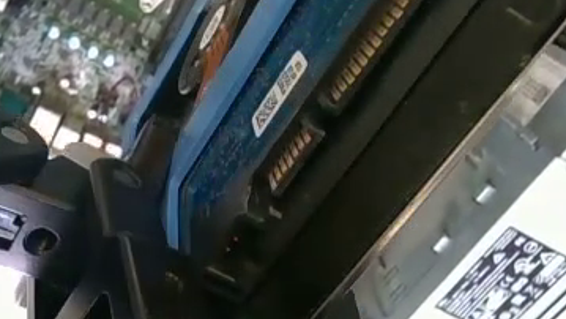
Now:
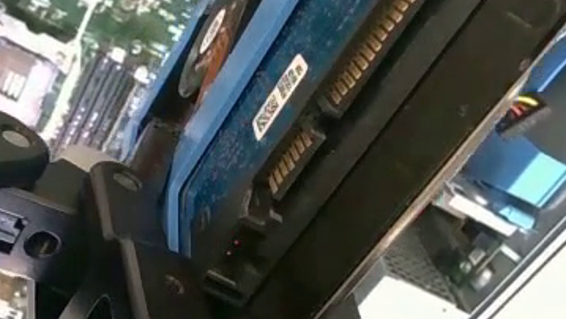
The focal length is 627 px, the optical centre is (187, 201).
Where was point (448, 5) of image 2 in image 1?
moved
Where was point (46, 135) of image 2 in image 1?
out of view
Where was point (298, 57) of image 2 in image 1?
moved
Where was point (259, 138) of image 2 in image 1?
moved
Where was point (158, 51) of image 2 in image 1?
out of view
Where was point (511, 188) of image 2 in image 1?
out of view
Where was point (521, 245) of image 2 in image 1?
out of view
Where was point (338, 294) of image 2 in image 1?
on the gripper
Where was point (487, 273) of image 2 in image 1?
out of view
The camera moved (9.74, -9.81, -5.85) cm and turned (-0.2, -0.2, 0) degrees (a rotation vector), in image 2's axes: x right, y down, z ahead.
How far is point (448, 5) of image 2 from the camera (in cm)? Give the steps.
Match in image 1: it moved, so can't triangulate
Estimated depth ≈ 8.4 cm
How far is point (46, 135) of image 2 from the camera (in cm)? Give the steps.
Match in image 1: out of view, so can't triangulate
Estimated depth ≈ 47.6 cm
